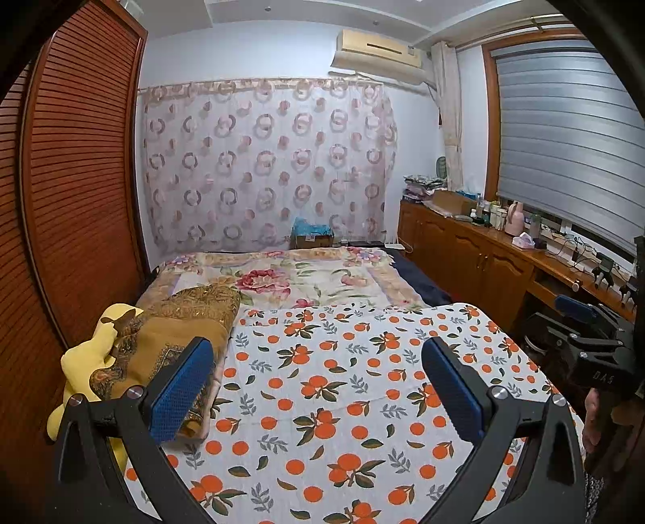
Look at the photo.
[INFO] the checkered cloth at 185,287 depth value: not visible
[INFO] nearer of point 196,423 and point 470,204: point 196,423
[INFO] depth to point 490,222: 1.5 m
